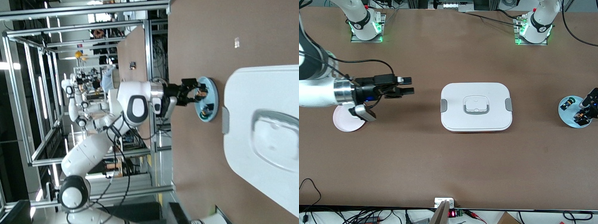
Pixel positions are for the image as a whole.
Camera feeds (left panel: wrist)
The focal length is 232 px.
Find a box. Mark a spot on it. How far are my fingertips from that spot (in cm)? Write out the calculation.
Where the fingertips would meet: at (101, 206), depth ≈ 16.4 cm
Box: at (266, 152), depth ≈ 42.8 cm
Ahead = object depth − fingertip depth = 42.8 − 16.4 = 26.4 cm
Right of the fingertips ≈ 29.2 cm
Down from the fingertips ≈ -0.5 cm
Distance = √(ahead² + right² + down²) = √(26.4² + 29.2² + (-0.5)²) = 39.4 cm
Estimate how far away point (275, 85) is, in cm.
38.7
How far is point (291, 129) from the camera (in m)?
0.364
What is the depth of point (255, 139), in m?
0.454
